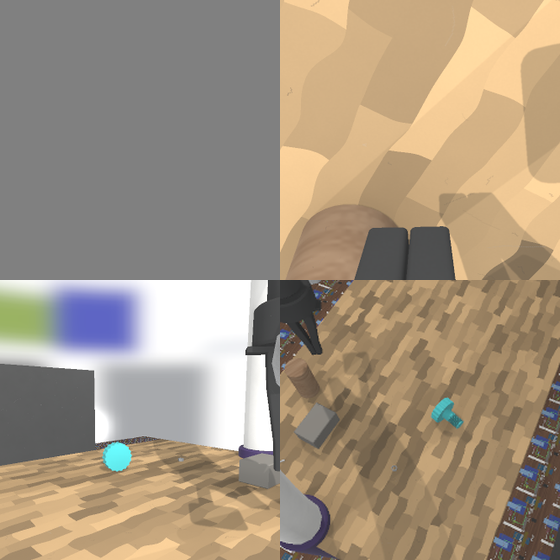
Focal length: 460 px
Which is closest to the camera between the spot at (283,279) and the spot at (335,42)?
Answer:
the spot at (335,42)
What is the depth value of the spot at (507,237)?
Answer:
18.9cm
Quick one: depth of the spot at (474,34)?
Answer:
14.4cm
Checking: how far is the spot at (392,72) from my camera right now?
Answer:
15.1cm
Report the point-to-point distance between the spot at (474,34) and the spot at (283,279).
Answer:
13.5cm
Give the depth of the spot at (459,128) relative to the camera.
Answer:
16.2cm
In this picture, how far from the camera is the spot at (335,88)?
Answer:
15.5cm
I'd like to know the distance between the spot at (335,88) and the spot at (507,237).
Answer:
9.3cm
